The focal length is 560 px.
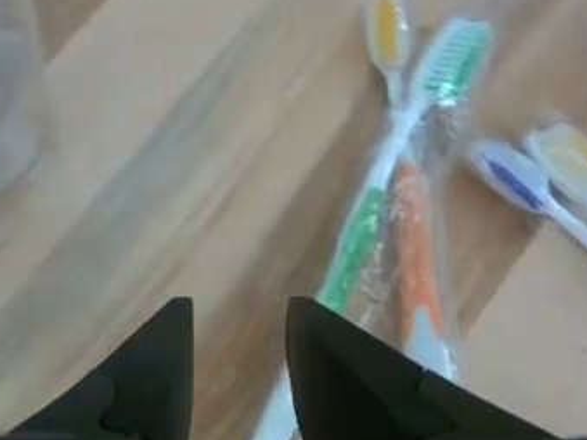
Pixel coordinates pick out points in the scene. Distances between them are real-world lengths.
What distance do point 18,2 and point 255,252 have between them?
0.122 metres

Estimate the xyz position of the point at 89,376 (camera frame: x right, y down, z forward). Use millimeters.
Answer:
(-26, 20, 67)

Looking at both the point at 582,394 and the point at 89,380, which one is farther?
the point at 582,394

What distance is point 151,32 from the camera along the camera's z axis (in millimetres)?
196

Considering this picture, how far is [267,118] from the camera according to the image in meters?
0.202

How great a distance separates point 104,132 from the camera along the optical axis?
0.616 feet

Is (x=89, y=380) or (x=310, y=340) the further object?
(x=310, y=340)

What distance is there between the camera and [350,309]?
0.648 feet

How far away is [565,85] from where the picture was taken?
0.232m

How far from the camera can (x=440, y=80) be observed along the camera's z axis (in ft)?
0.662

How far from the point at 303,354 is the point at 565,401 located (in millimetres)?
157

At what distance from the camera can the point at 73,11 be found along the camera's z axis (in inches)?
7.49

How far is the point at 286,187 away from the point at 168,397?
13.9 centimetres

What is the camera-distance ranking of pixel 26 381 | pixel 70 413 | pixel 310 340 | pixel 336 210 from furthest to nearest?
pixel 336 210
pixel 26 381
pixel 310 340
pixel 70 413

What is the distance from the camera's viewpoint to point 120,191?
0.187 meters

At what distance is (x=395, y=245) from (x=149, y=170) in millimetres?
90

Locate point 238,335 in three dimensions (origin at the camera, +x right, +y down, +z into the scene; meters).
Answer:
(-0.019, 0.039, 0.191)
